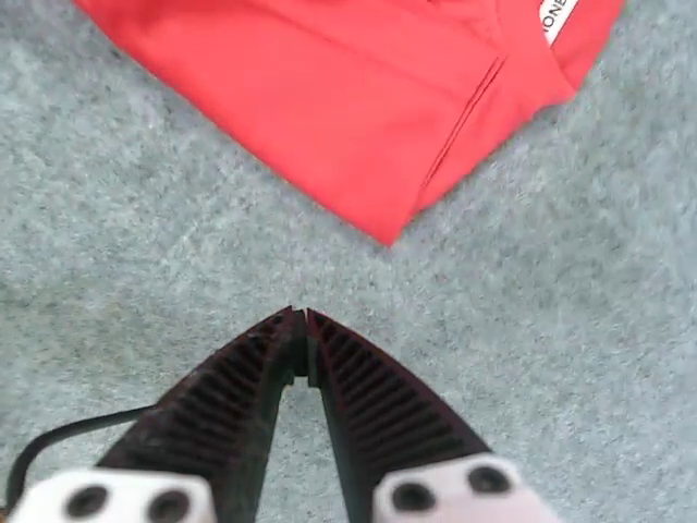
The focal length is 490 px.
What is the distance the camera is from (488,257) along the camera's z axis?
22.0 centimetres

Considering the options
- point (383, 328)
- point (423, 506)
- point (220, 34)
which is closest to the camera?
point (423, 506)

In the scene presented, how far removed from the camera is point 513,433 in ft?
0.864

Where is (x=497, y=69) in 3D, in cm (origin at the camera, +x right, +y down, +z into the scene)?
(5.7, -6.8, 18.3)

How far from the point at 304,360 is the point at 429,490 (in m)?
0.057

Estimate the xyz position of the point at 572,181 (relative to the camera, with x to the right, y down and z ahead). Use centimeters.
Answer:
(9.7, -3.1, 21.1)

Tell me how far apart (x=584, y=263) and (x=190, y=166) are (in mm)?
177

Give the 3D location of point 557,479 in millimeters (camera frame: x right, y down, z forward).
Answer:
(122, 128, 283)

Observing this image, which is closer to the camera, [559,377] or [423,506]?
[423,506]

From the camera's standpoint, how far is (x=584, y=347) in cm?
24.7

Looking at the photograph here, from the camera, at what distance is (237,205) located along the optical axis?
19.5 cm

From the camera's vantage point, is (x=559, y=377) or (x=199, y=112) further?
(x=559, y=377)

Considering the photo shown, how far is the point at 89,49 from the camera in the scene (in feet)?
0.551

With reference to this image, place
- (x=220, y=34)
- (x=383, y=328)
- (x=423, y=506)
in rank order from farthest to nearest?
(x=383, y=328)
(x=220, y=34)
(x=423, y=506)

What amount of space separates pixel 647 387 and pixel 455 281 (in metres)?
0.132

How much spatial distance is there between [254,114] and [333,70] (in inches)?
1.28

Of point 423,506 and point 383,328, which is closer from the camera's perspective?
point 423,506

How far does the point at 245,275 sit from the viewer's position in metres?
0.208

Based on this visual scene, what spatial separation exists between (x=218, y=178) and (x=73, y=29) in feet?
0.219

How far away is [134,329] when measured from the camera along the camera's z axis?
0.211 metres

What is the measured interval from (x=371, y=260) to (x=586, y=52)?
0.377ft

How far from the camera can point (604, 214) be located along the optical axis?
21.9 centimetres

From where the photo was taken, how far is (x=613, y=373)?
0.841ft
